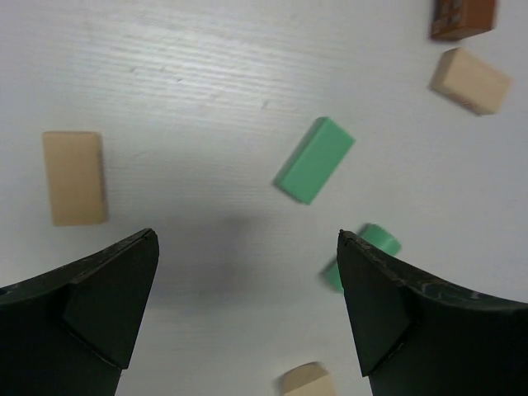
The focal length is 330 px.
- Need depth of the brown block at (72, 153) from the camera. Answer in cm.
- 19.7cm
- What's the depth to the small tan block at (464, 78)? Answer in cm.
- 24.6cm
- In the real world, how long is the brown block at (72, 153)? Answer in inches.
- 2.3in
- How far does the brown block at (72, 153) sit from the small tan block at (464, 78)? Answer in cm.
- 28.5cm
